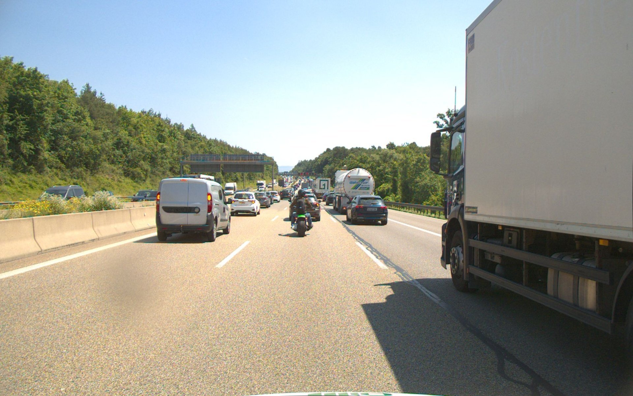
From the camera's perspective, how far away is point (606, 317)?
4.43 metres

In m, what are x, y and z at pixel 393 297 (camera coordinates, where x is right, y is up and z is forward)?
(1.08, -1.45, 7.96)

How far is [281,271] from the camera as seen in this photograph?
34.3 ft

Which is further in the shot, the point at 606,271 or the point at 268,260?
the point at 268,260

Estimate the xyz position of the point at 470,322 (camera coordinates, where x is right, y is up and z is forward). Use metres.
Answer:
(1.78, -1.45, 6.35)

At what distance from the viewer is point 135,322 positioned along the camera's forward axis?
6.24m

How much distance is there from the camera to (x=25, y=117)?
226ft

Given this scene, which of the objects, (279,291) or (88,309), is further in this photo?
(279,291)

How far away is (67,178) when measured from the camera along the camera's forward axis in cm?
7791

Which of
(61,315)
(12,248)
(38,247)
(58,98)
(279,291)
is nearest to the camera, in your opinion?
(61,315)

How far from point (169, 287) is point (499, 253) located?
16.6 ft

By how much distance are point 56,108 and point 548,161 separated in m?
85.0

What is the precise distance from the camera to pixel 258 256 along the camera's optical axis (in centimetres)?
1280

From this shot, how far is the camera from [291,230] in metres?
21.8

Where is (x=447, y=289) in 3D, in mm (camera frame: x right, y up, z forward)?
(2050, -1471, 8644)

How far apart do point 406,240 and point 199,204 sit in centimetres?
694

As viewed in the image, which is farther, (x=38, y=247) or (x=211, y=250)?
(x=211, y=250)

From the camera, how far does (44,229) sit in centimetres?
1304

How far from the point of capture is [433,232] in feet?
72.0

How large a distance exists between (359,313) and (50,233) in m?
9.77

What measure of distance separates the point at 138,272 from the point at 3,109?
6805cm

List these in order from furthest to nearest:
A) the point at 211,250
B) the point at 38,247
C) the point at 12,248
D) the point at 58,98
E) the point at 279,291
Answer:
the point at 58,98, the point at 211,250, the point at 38,247, the point at 12,248, the point at 279,291

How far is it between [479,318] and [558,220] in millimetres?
2075
